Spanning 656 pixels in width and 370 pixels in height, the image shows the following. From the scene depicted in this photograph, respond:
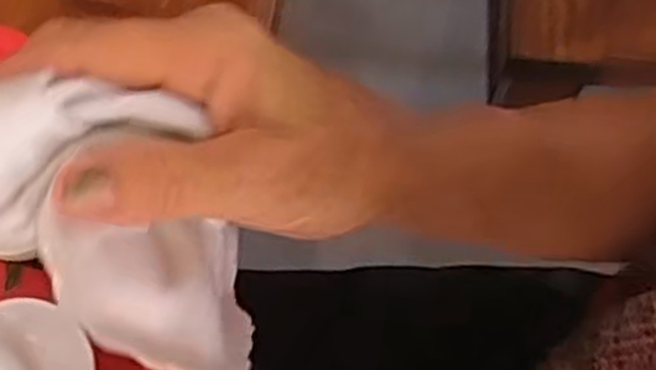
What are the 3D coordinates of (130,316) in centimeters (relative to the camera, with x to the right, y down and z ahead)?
(-5.5, 3.6, 24.4)

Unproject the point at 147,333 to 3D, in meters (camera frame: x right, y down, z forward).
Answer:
(-0.050, 0.042, 0.247)

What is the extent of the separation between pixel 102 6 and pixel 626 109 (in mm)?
235

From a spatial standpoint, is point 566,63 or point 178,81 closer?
point 178,81

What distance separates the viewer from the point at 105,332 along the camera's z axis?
0.786ft

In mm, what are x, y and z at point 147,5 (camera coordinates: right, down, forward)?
(-83, -83, 404)

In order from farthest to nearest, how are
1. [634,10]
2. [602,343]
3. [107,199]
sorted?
[634,10] → [602,343] → [107,199]

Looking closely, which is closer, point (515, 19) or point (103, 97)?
point (103, 97)

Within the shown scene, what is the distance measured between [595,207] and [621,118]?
4.5 cm

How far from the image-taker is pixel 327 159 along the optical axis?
24.3 cm

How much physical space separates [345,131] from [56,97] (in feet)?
0.26

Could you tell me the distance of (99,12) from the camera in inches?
15.99

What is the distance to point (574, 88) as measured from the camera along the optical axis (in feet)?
2.60

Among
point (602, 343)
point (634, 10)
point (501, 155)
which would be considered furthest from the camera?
point (634, 10)

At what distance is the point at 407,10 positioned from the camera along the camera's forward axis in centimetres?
124.2

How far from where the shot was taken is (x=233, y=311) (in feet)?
1.07

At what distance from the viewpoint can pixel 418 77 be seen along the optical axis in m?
1.14

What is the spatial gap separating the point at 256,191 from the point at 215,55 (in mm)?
38

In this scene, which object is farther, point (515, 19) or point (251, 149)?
point (515, 19)

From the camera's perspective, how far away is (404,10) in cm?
124.0

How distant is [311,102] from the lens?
24.5cm

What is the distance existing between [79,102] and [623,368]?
8.36 inches

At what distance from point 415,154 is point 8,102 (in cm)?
11.7
